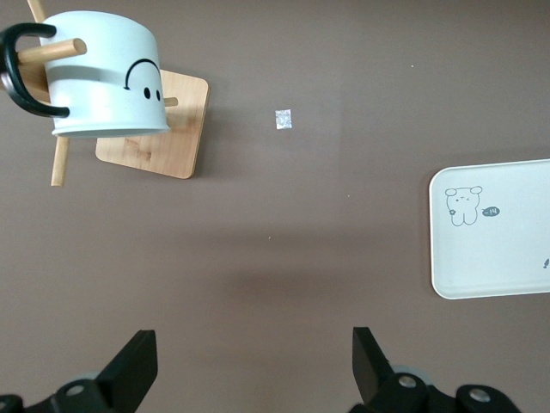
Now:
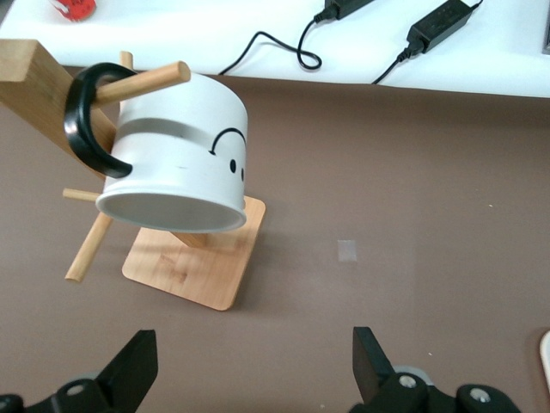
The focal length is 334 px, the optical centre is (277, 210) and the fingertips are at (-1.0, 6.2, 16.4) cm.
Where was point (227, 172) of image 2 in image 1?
[143, 100]
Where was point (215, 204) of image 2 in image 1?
[141, 128]
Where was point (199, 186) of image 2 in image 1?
[125, 118]
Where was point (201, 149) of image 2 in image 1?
[117, 87]
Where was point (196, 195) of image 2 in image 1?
[125, 126]
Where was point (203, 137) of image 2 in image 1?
[115, 76]
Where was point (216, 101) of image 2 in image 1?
[120, 39]
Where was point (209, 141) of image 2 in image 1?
[121, 79]
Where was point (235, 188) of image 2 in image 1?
[154, 111]
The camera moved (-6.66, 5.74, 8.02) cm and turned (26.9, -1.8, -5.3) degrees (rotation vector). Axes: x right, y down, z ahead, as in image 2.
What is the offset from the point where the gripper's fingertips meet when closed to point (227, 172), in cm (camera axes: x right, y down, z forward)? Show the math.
Match in image 1: (143, 100)
Lens distortion: small
Without the rotation = (143, 100) rotated by (-26.9, 1.8, 5.3) degrees = (164, 250)
Disparity in y = 250 - 172 = 78 px
Pixels from centre = 250 - 210 = 40 px
Depth = (focal length * move down - pixels from centre * move ahead) / disparity = (334 * 5.74 - 40 * 8.02) / 78 = (1917.16 - 320.8) / 78 = 1596.36 / 78 = 20.5 cm
Right of the camera = (x - centre x) * depth / focal length = (227 - 277) * 20.5 / 334 = -3.1 cm
Down from the camera = (y - centre y) * depth / focal length = (172 - 210) * 20.5 / 334 = -2.3 cm
From the fingertips = (right, down, depth) - fingertips = (-3.1, -2.3, 20.5) - (-1.0, 6.2, 16.4) = (-2.1, -8.5, 4.1) cm
Would closing now pinch that exact spot? no
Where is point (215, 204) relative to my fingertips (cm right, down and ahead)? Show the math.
Match in image 1: (141, 128)
Lens distortion: small
Without the rotation = (141, 128) rotated by (-26.9, 1.8, 5.3) degrees = (155, 276)
Disparity in y = 276 - 204 = 72 px
Pixels from centre = 276 - 210 = 66 px
Depth = (focal length * move down - pixels from centre * move ahead) / disparity = (334 * 5.74 - 66 * 8.02) / 72 = (1917.16 - 529.32) / 72 = 1387.84 / 72 = 19.3 cm
Right of the camera = (x - centre x) * depth / focal length = (215 - 277) * 19.3 / 334 = -3.6 cm
Down from the camera = (y - centre y) * depth / focal length = (204 - 210) * 19.3 / 334 = -0.3 cm
From the fingertips = (right, down, depth) - fingertips = (-3.6, -0.3, 19.3) - (-1.0, 6.2, 16.4) = (-2.6, -6.5, 2.9) cm
Would closing now pinch that exact spot? no
